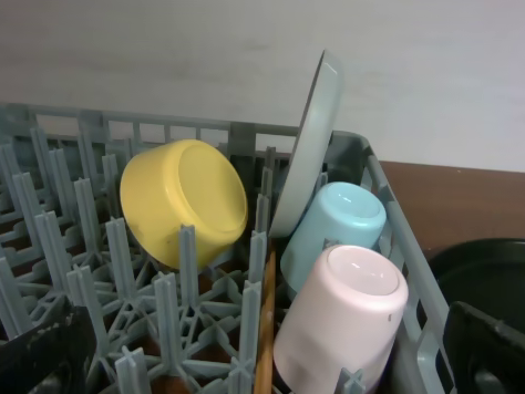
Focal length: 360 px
Where does the bowl at pixel (184,207) sit laterally compared with the fingertips?
Answer: left by 3 in
Which way, up or down in its own camera frame, should the end effector shift to point directly at the chopsticks at pixel (263,340)?
Answer: down
What's the approach distance from the fingertips to the bowl at pixel (184,207)?
Answer: 7 in
Relative to the gripper, is the pink cup at pixel (343,312) on the left? (yes/no)
Answer: no
Camera distance of the chopsticks at pixel (263,340)?
Answer: 10 in
Suppose you drive the end effector forward by 1.7 in. Would you still come up short of the pink cup at pixel (343,312)? (yes/no)
Answer: yes
